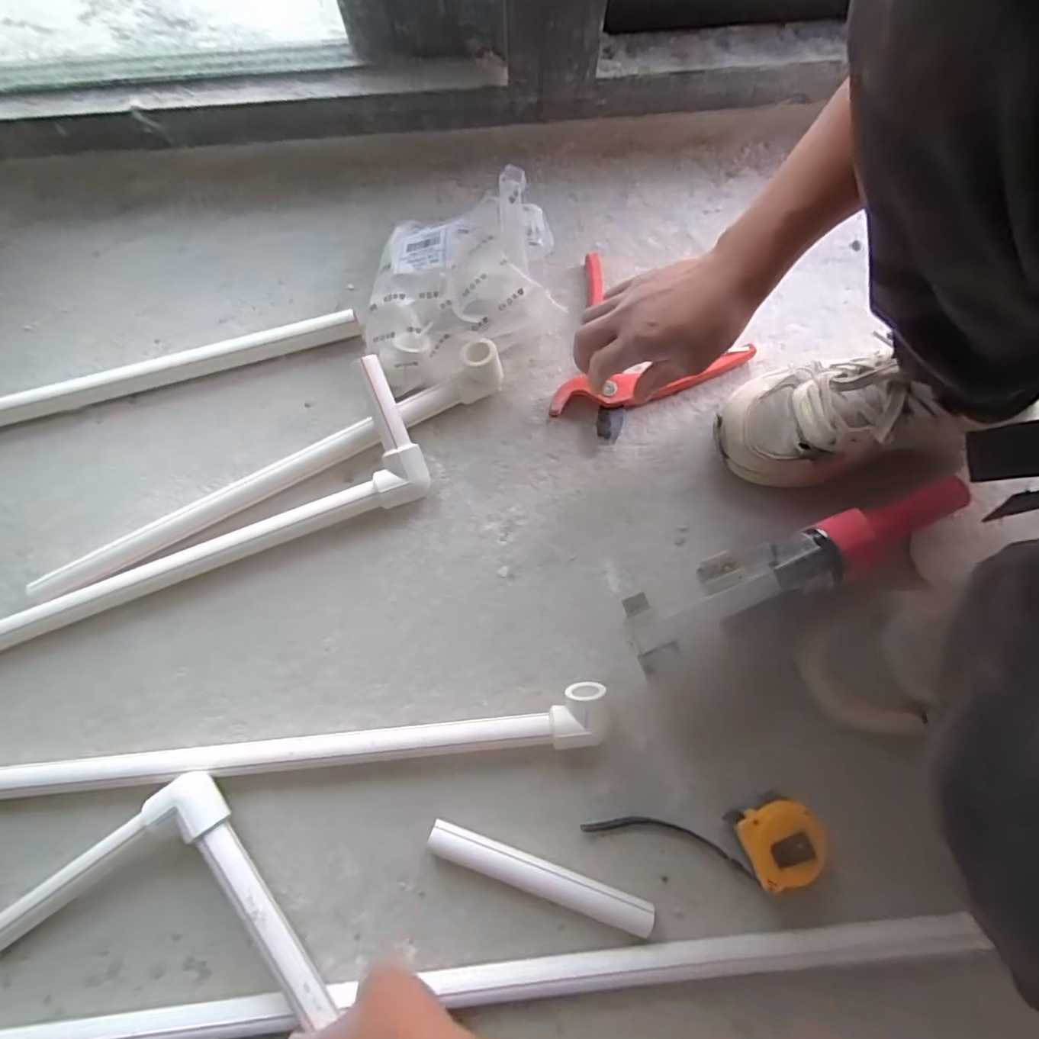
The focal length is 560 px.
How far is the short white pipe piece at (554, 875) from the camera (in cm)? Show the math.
Edges: (430, 834), (655, 925)
Physical size across the line of sight ~ 20.5 cm
Size in pixels = sqrt((655 - 430)**2 + (925 - 834)**2) = 243 px
Distance = focal length * physical size / size in pixels = 560 * 20.5 / 243 = 47.2 cm
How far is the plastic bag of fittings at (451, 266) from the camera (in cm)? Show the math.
Edges: (362, 327), (552, 234)
Physical size across the line of sight ~ 20.3 cm
Size in pixels = sqrt((552 - 362)**2 + (327 - 234)**2) = 212 px
Distance = focal length * physical size / size in pixels = 560 * 20.3 / 212 = 53.6 cm
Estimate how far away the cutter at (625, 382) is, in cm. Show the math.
Edges: (585, 257), (754, 356)
Physical size across the line of sight ~ 19.9 cm
Size in pixels = sqrt((754 - 585)**2 + (356 - 257)**2) = 196 px
Distance = focal length * physical size / size in pixels = 560 * 19.9 / 196 = 56.9 cm
